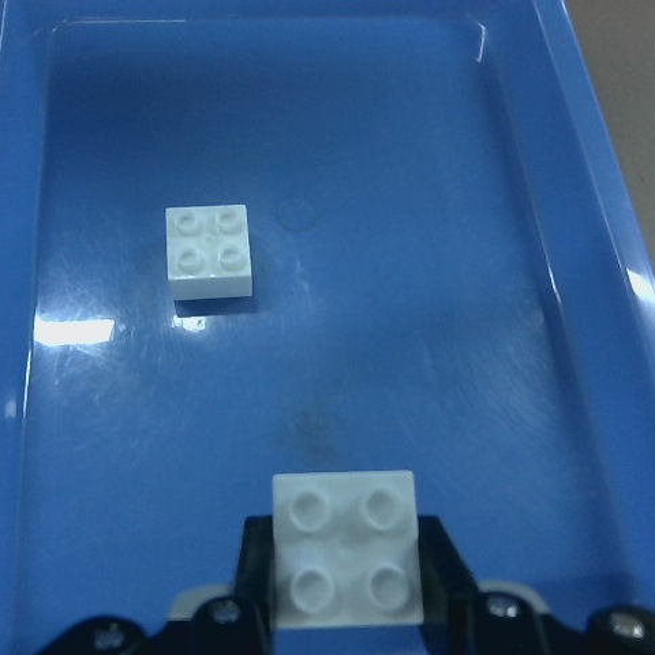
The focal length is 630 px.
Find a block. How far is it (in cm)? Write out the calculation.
Pixel: (343, 526)
Endpoints: (344, 472), (349, 625)
Size in the image = √((349 - 344)² + (625 - 472)²) = 153 px
True size ≈ 3.2 cm
Distance = focal length × true size / size in the image = 630 × 3.2 / 153 = 13.2 cm
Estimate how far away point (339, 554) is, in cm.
13.8
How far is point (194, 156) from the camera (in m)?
0.290
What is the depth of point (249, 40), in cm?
31.7
